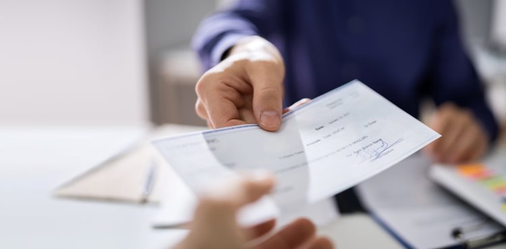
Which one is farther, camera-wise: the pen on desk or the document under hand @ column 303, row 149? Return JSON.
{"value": "pen on desk"}

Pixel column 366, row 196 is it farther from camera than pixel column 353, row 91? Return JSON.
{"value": true}

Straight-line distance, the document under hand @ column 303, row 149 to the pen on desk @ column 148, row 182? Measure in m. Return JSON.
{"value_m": 0.289}

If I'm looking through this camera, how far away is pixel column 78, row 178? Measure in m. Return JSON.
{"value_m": 0.764}

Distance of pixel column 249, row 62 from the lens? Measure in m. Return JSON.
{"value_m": 0.582}

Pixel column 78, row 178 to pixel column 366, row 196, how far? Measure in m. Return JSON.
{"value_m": 0.344}

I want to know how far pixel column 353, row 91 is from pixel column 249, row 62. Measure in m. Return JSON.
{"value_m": 0.099}

